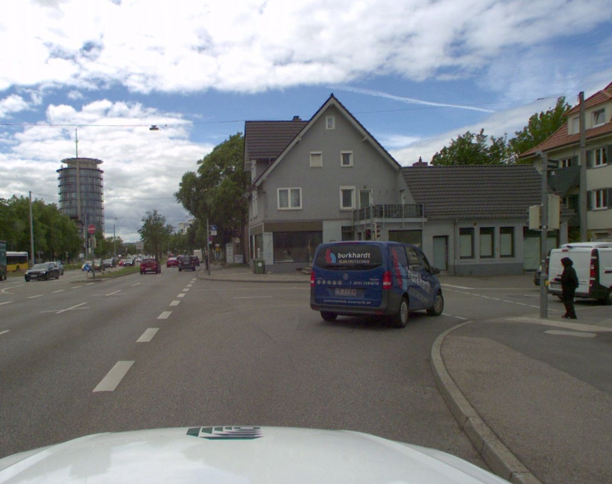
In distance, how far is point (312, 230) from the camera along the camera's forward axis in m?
32.0

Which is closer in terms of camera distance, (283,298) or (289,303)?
(289,303)

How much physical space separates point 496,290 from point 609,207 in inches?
729

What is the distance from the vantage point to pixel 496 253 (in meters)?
30.3

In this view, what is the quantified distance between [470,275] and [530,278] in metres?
2.98

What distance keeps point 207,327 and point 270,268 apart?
2201 centimetres

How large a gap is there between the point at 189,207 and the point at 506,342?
44251 mm

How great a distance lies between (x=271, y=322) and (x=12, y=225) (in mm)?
75214

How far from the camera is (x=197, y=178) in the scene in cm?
4721

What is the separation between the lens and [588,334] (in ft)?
30.4

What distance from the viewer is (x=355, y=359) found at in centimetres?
682

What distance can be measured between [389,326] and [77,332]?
657 cm

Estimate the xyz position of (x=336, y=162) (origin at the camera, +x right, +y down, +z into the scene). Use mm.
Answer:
(1815, -5422, 32491)

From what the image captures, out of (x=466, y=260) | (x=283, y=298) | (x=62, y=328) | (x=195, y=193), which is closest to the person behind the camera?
(x=62, y=328)

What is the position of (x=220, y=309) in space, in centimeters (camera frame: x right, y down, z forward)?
(-252, 190, 1270)

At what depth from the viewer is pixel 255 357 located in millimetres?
6624

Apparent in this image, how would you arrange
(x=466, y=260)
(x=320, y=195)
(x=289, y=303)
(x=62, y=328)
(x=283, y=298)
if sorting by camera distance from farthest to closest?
(x=320, y=195), (x=466, y=260), (x=283, y=298), (x=289, y=303), (x=62, y=328)

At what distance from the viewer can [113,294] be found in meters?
17.9

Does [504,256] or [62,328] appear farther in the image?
[504,256]

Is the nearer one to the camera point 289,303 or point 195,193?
point 289,303

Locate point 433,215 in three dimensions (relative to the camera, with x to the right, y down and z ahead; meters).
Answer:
(7.27, -1.51, 29.19)

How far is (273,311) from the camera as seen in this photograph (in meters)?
12.4

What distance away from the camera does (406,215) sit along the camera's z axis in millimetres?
28876
